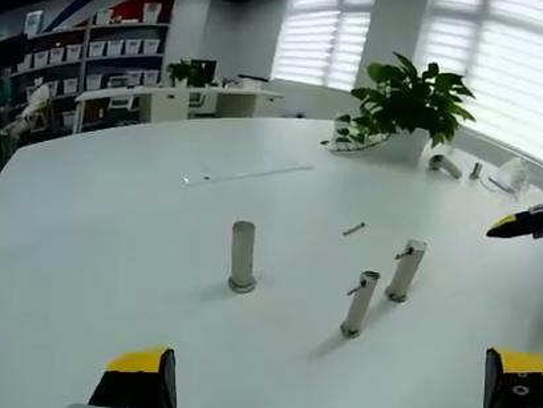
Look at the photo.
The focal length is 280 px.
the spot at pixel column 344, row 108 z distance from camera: 3.096 meters
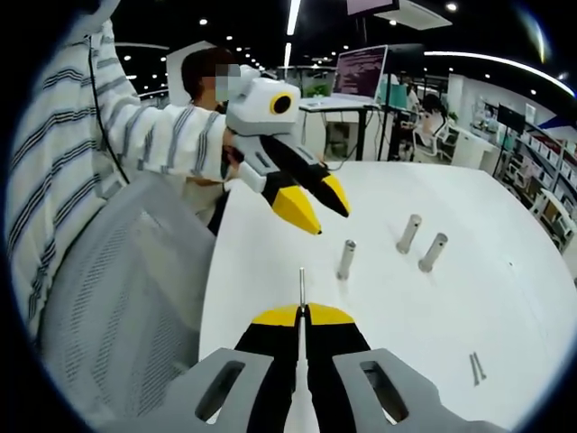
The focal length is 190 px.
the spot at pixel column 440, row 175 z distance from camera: 0.512 meters
